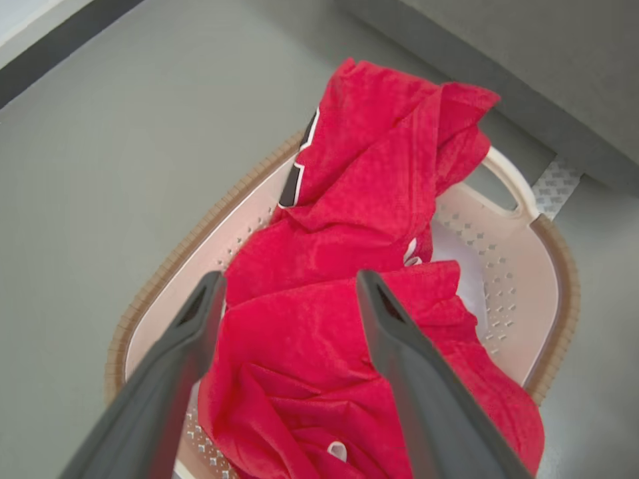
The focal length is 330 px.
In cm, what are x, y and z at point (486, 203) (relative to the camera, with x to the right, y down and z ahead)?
(12.2, -2.6, 25.1)

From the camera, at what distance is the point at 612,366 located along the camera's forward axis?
1.214ft

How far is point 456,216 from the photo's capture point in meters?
0.28

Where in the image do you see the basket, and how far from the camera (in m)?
(522,273), 0.253 m

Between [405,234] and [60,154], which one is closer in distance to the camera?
[405,234]

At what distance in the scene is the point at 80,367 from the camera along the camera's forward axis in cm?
33.2

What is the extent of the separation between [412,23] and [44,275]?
0.52 metres

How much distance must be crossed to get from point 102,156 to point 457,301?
0.46 metres

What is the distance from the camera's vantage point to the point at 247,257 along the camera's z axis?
0.860 feet

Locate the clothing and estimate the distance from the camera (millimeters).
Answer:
(349,193), 239 millimeters

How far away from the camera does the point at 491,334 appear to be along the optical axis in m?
0.27

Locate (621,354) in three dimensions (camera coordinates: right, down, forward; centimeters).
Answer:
(33.5, 12.9, 37.4)

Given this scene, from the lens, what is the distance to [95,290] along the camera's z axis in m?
0.36

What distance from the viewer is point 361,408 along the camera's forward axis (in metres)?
0.22

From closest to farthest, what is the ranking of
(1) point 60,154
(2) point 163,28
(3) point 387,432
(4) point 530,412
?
(4) point 530,412 → (3) point 387,432 → (1) point 60,154 → (2) point 163,28

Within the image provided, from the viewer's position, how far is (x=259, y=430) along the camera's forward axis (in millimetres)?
198

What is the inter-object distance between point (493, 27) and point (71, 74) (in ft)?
1.83

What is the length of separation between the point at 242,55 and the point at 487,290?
1.468 ft

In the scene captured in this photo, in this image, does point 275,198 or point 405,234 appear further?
point 275,198
